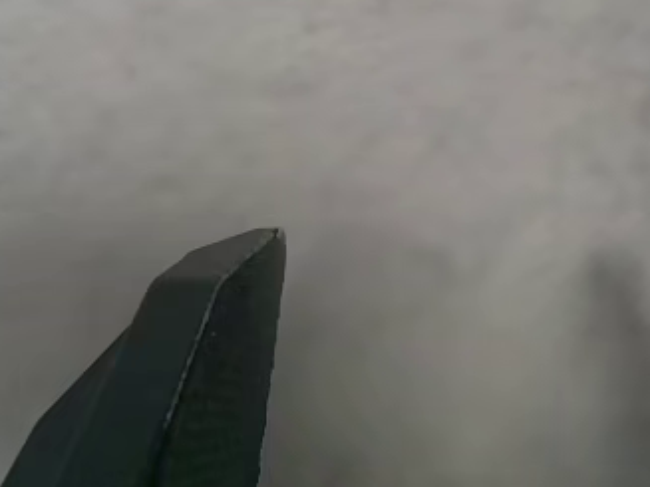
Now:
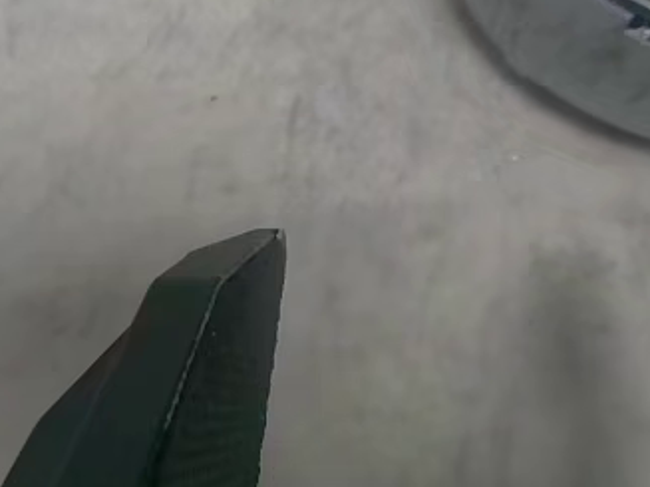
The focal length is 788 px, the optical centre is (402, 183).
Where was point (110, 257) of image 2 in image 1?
[483, 217]
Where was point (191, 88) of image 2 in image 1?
[543, 72]
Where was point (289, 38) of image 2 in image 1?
[630, 38]
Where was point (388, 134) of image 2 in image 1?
out of view
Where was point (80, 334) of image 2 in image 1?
[464, 284]
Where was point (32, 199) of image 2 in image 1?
[407, 155]
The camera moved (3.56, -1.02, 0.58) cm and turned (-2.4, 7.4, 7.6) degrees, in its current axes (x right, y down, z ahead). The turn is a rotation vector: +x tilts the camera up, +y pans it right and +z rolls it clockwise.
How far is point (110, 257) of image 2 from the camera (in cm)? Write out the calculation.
Same point in image 1: (483, 217)
Lens distortion: small
With the camera's turn undone = (483, 217) rotated by (2.4, -7.4, -7.6) degrees = (383, 180)
Disparity in x = 383 - 110 = 273 px
Pixels from centre = 383 - 402 = -19 px
Depth = (focal length · move right - pixels from centre · move ahead) / disparity = (788 · 3.56 - (-19) · 0.58) / 273 = (2805.28 - (-11.02)) / 273 = 2816.3 / 273 = 10.3 cm
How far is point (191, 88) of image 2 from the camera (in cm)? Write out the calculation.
Same point in image 1: (543, 72)
Lens distortion: small
With the camera's turn undone = (543, 72) rotated by (2.4, -7.4, -7.6) degrees = (423, 29)
Disparity in x = 423 - 191 = 232 px
Pixels from centre = 423 - 402 = 21 px
Depth = (focal length · move right - pixels from centre · move ahead) / disparity = (788 · 3.56 - 21 · 0.58) / 232 = (2805.28 - 12.18) / 232 = 2793.1 / 232 = 12.0 cm
